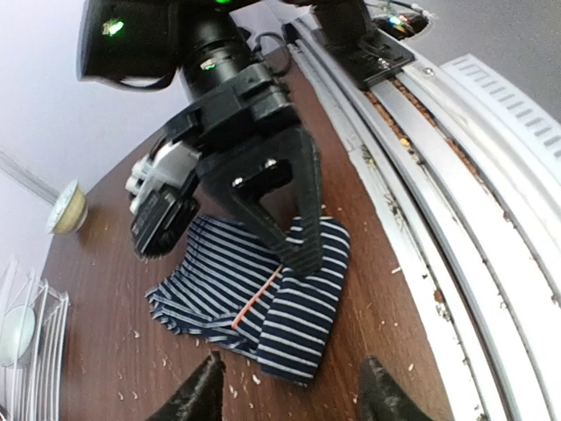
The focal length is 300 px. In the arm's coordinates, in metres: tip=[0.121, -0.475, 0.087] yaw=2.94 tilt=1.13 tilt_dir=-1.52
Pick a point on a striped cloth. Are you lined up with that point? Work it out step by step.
Striped cloth: pixel (283, 331)
Where the gripper would land, going straight down: (355, 381)
Gap right in the picture ≈ -0.028 m
Gap up in the picture ≈ 0.027 m
Picture right, in the arm's axes = (cos(yaw), sin(yaw)) = (cos(2.94), sin(2.94)) = (-0.980, 0.200)
Picture up, in the arm's axes = (-sin(yaw), cos(yaw)) = (-0.200, -0.980)
Move = gap right × picture right + gap up × picture up = -0.028 × (-0.980, 0.200) + 0.027 × (-0.200, -0.980) = (0.022, -0.032) m
Target = tip + move = (0.121, -0.475) + (0.022, -0.032) = (0.143, -0.507) m
Distance to move = √(0.022² + (-0.032)²) = 0.039 m
Lined up (within 0.02 m)? 0.039 ≥ 0.02, so no
